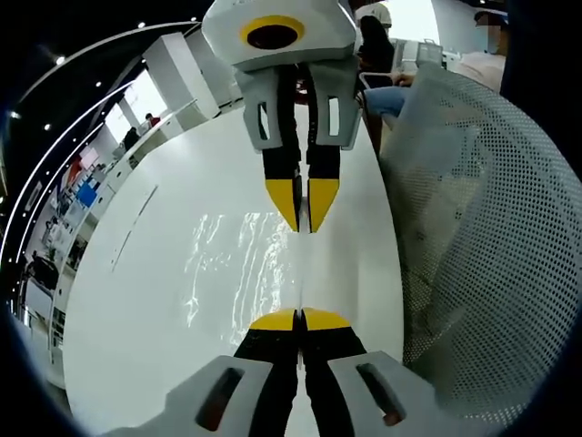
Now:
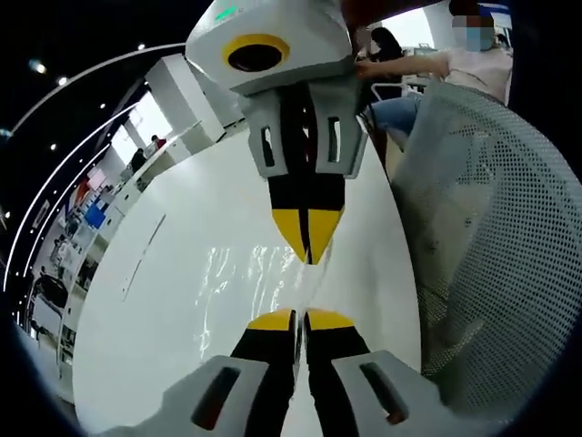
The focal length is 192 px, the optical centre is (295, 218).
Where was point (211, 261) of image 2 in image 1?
[202, 228]
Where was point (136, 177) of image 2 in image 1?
[129, 155]
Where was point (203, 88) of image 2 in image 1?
[200, 67]
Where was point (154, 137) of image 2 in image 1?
[148, 115]
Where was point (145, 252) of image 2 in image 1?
[136, 224]
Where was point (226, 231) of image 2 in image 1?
[218, 200]
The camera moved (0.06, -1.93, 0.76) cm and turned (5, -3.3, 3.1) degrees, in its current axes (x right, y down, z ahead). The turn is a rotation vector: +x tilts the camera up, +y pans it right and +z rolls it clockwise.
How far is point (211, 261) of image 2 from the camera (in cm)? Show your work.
In image 1: (202, 228)
Lens distortion: too large to triangulate
Depth ≈ 28.7 cm
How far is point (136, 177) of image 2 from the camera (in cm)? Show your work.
In image 1: (129, 155)
Lens distortion: too large to triangulate
Depth ≈ 217.3 cm
